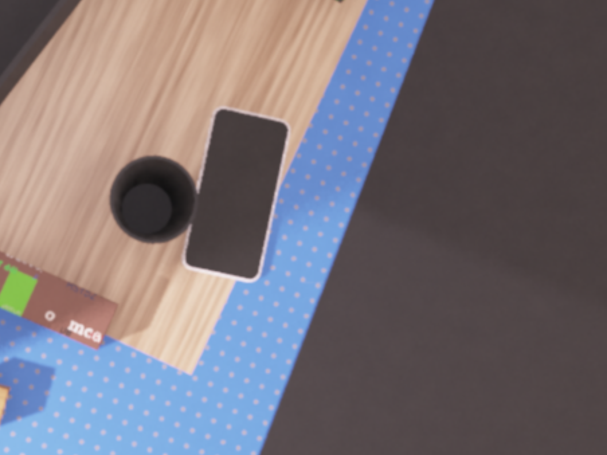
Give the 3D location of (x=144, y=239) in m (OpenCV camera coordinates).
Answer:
(-0.126, 0.010, 1.105)

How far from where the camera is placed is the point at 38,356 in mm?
1199

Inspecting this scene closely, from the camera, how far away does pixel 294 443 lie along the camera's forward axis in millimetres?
2060

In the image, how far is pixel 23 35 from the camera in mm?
1208

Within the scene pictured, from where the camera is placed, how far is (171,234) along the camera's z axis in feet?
3.697

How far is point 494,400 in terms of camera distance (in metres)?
2.113

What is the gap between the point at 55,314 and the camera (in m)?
1.167

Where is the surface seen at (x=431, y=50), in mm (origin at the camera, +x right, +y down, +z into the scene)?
(192, -267, 2125)

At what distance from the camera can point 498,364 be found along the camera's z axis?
6.945 feet

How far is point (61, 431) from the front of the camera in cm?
119.9

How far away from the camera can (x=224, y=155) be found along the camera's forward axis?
1.226 m
